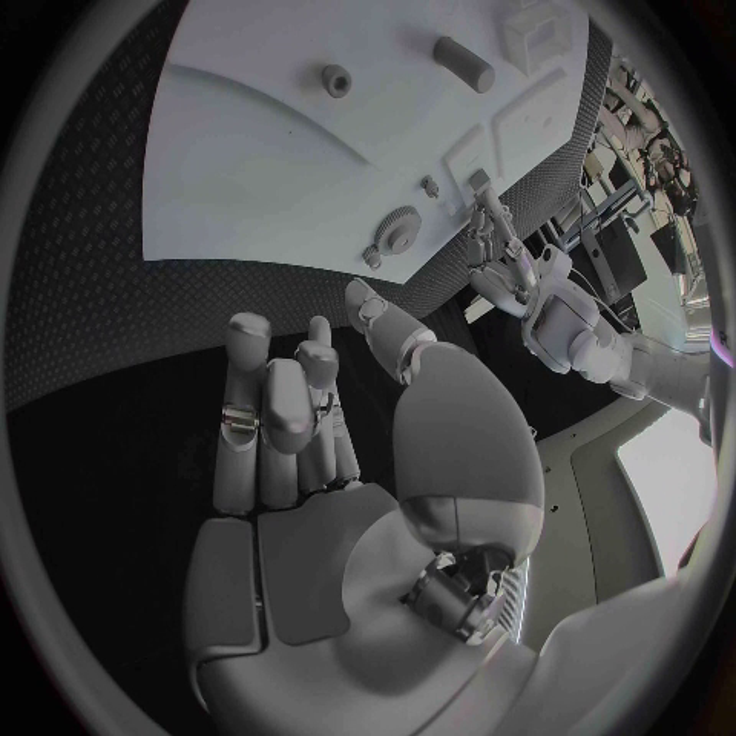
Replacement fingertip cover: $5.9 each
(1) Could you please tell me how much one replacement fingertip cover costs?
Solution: One replacement fingertip cover costs $5.9.
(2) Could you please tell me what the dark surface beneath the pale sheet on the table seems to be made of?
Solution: It looks like textured rubber or plastic matting with a small repeated pattern.
(3) If I drew a straight line from the point at (445, 290) to the point at (416, 184), how long would it be in inches? Return JSON.
Solution: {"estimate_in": 17.9}
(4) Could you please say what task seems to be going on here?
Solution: Handling or sorting small parts
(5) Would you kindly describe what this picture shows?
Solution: A wide, mostly grey view shows a robotic hand in the foreground and another robotic arm reaching over a pale work surface with several small parts on it.
